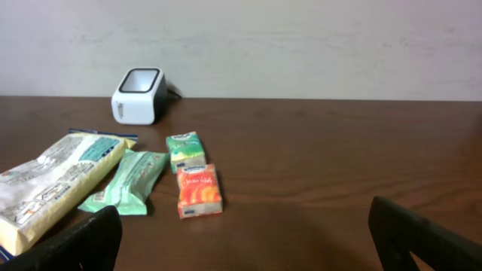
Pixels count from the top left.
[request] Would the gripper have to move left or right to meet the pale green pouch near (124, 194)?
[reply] left
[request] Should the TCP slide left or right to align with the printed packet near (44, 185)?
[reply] left
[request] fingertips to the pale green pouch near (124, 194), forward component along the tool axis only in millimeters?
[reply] 162
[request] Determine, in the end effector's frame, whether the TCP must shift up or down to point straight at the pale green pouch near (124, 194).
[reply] down
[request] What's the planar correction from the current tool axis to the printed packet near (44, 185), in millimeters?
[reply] left by 242, down by 111
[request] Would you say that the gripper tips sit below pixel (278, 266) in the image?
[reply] no
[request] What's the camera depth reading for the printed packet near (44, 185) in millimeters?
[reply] 299
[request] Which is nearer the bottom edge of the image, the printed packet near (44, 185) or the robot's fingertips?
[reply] the robot's fingertips
